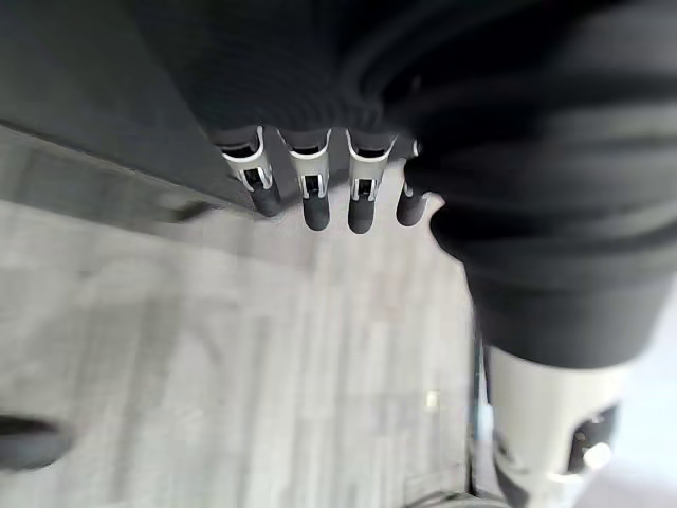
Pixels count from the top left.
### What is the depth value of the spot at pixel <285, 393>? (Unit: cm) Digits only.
70.4

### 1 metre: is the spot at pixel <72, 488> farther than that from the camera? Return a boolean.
False

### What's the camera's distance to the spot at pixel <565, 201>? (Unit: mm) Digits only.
53

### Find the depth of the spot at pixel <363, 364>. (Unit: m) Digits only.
0.857

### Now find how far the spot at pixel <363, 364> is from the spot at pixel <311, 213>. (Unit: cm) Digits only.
74.5

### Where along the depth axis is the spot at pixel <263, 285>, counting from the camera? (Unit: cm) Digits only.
69.3

